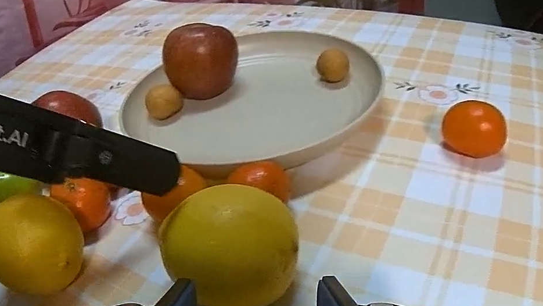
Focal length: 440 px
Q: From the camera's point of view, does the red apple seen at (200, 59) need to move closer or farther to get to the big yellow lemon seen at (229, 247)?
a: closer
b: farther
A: a
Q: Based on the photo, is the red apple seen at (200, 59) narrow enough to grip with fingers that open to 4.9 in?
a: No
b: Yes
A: b
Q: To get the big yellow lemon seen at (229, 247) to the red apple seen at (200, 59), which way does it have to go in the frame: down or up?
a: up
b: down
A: a
